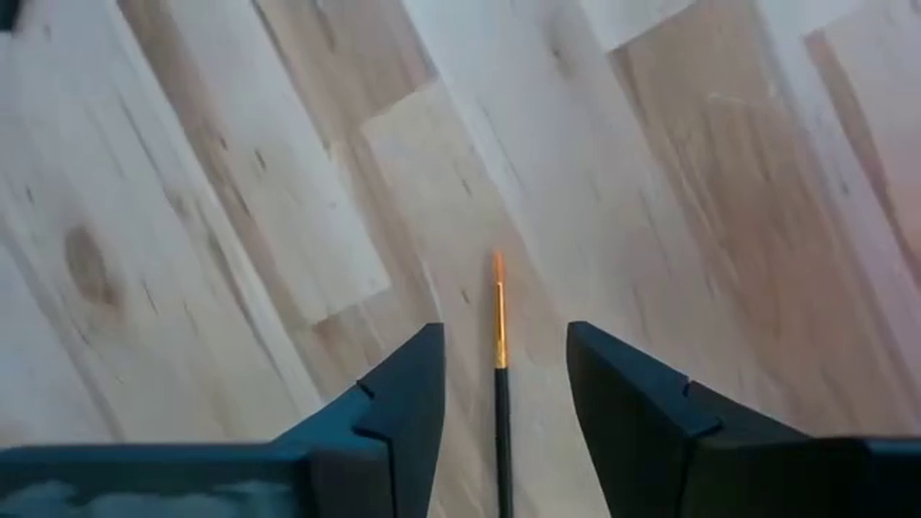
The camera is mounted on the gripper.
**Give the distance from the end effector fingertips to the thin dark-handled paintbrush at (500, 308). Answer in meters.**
0.037 meters

